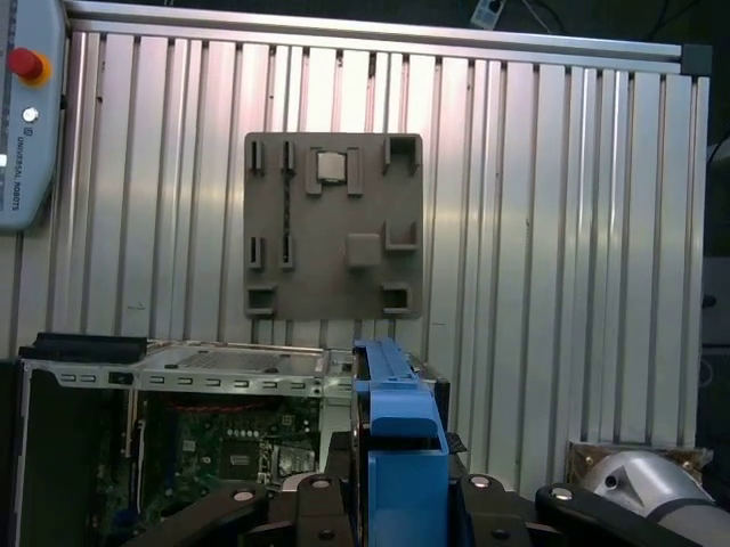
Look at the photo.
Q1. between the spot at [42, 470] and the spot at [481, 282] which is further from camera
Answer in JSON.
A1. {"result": "spot at [481, 282]"}

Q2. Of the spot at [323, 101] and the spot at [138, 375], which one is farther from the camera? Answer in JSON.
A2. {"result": "spot at [323, 101]"}

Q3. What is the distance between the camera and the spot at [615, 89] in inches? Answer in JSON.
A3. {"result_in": 21.7}

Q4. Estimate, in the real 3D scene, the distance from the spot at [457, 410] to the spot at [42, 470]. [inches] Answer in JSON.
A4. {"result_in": 16.3}

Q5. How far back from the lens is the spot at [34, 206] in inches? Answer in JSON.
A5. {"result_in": 19.2}

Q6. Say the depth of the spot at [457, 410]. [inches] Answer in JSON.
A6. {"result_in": 21.0}

